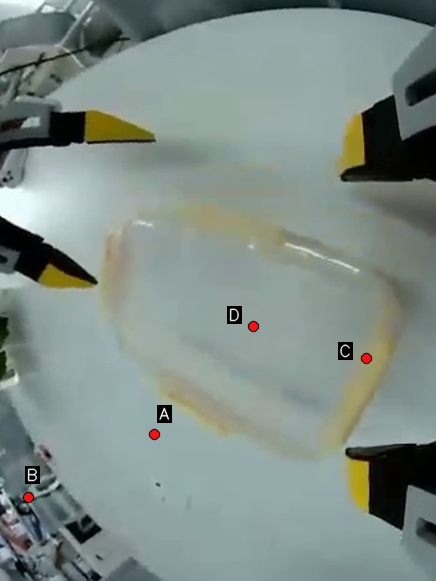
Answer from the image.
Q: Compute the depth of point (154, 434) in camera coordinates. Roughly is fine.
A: I'd estimate 292 mm.
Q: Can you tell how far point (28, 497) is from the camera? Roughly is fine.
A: About 1608 mm.
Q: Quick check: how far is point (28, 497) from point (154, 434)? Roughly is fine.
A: My estimate is 2923 mm.
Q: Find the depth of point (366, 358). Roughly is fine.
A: 160 mm or so.
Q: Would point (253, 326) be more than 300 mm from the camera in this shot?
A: No.
